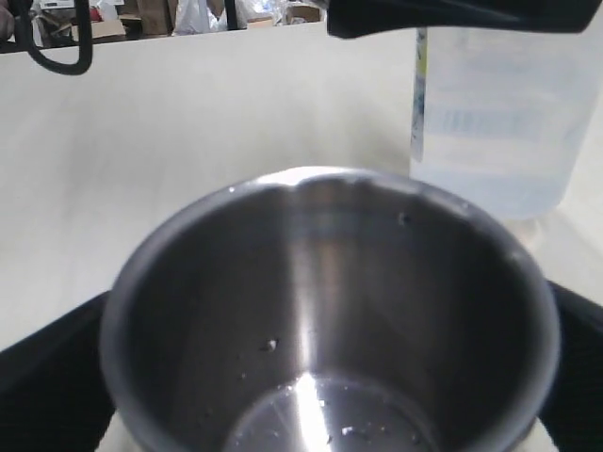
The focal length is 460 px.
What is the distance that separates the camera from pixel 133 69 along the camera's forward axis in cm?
42.5

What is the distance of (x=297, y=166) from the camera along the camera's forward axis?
0.902 feet

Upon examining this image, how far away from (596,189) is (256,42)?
0.346 metres

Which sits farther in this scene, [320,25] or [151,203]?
[320,25]

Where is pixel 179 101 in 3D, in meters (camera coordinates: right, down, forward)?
(-0.094, -0.083, 0.361)

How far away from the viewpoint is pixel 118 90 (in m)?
0.383

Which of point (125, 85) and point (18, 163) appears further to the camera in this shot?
point (125, 85)

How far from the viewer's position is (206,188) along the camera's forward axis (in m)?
0.258

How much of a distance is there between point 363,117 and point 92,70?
26.2cm

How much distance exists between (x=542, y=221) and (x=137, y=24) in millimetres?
3592

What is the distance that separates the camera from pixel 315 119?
0.326 m

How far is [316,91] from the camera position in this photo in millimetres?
365

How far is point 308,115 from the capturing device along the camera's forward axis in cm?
33.1

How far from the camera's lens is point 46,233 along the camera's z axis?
232 mm

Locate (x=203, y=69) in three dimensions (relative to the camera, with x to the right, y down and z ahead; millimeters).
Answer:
(-87, -125, 419)

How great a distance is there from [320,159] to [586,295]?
152 millimetres

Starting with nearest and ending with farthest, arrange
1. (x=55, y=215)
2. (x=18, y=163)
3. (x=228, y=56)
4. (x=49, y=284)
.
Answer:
(x=49, y=284) < (x=55, y=215) < (x=18, y=163) < (x=228, y=56)

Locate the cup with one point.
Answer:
(331, 282)
